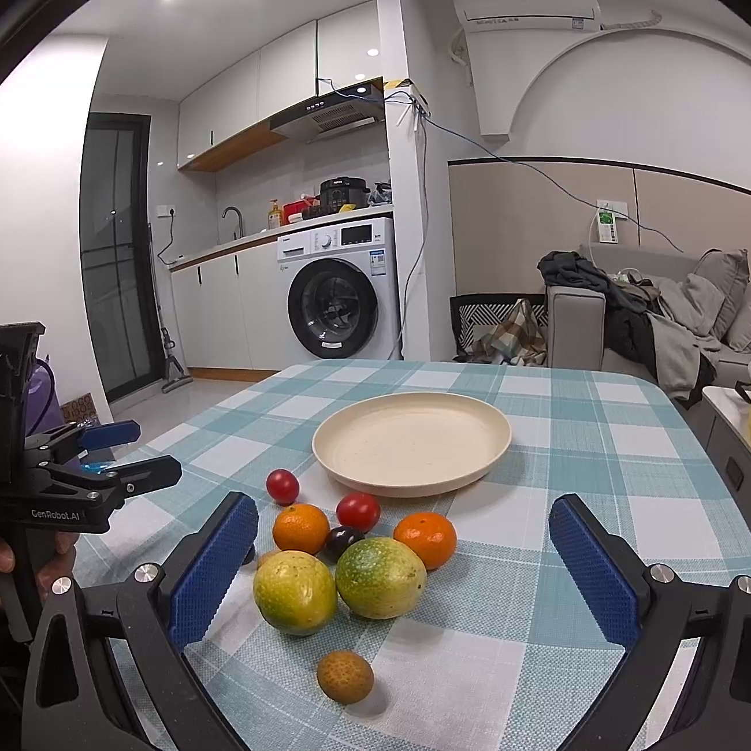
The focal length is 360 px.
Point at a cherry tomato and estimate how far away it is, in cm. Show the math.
Position in the image: (359, 509)
Edge pixels: (338, 503), (379, 518)
Apparent span = √((379 − 338)² + (518 − 503)²) = 44 px
Physical span ≈ 3.1 cm
Depth = focal length × physical span / apparent span = 360 × 3.1 / 44 = 25.4 cm
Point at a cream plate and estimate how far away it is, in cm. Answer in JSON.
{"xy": [417, 444], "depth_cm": 37.0}
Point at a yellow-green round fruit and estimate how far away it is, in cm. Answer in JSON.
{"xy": [292, 587], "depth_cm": 15.4}
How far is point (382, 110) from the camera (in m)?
1.572
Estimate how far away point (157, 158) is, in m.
1.654
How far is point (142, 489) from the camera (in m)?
0.158
